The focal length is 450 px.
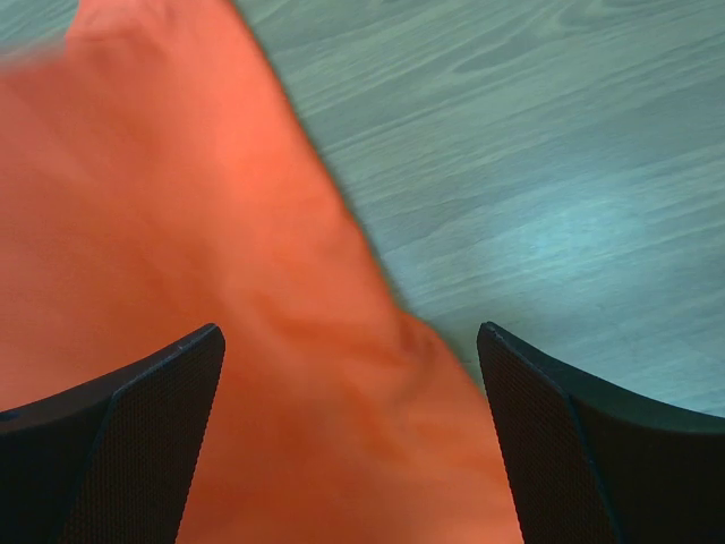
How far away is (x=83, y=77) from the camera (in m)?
0.312

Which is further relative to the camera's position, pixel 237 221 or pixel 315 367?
pixel 237 221

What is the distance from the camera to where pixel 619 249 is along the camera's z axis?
0.717 ft

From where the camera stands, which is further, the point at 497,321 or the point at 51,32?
the point at 51,32

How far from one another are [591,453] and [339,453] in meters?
0.188

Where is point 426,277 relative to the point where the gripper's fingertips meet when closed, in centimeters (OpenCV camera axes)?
(4.0, -1.8, 9.6)

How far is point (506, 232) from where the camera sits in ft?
0.768

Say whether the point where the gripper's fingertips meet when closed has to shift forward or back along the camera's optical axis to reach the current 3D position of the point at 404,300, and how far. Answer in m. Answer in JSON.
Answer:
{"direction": "forward", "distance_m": 0.099}

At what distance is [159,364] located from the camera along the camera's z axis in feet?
0.348

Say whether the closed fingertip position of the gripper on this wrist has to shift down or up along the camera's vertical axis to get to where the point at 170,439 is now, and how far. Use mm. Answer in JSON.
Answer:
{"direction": "down", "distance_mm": 21}

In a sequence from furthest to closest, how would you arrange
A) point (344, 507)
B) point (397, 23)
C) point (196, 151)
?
point (196, 151)
point (397, 23)
point (344, 507)

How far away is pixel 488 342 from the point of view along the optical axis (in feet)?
0.449

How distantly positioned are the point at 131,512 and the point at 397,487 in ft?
0.546

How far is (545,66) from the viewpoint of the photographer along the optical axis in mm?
233

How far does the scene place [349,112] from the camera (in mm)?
263

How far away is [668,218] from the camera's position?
0.213 metres

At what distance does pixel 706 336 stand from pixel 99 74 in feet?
1.321

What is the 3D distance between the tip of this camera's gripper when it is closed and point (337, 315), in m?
0.096

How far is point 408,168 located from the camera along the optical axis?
0.251m

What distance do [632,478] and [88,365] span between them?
0.288 m

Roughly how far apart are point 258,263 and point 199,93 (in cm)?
12.6

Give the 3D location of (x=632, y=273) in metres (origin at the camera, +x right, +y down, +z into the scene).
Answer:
(0.131, 0.000, 0.216)

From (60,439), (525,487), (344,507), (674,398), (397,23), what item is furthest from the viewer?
(397,23)

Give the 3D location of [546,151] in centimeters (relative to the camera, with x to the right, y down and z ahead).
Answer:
(9.4, -6.4, 23.1)

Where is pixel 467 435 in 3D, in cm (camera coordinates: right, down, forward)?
(5.2, 8.2, 22.5)

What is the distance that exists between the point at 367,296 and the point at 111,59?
25.7cm

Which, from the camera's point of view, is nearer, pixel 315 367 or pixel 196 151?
pixel 315 367
